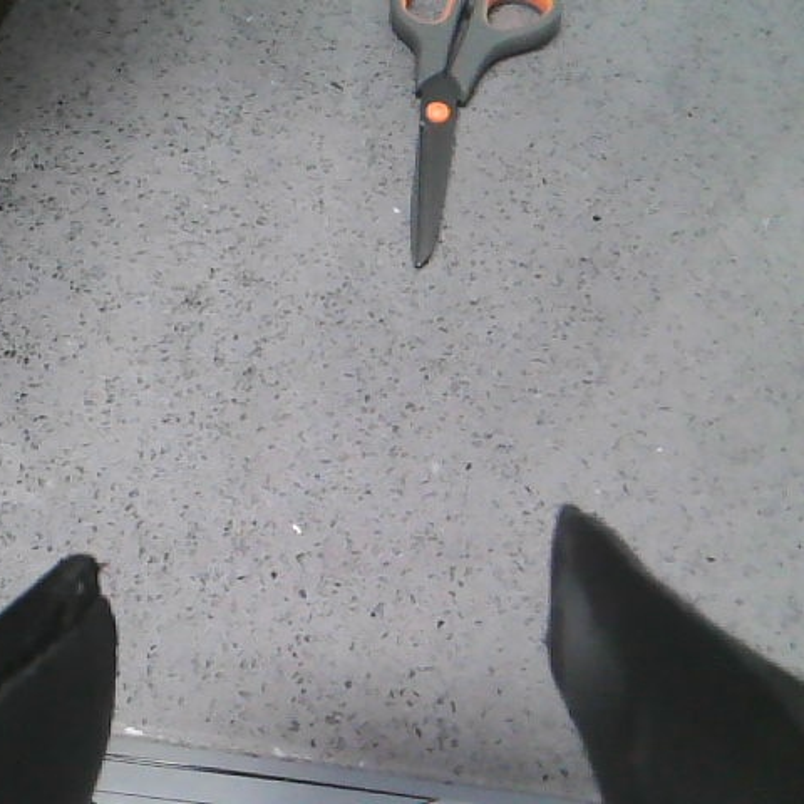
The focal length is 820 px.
Input: What do the fingertips have to move, sideways, up/down and forward/back, to reach the scissors? Report lengths in inches. Number only. Use signs: + is right and up and forward.
Output: [+2.2, +3.2, +12.1]
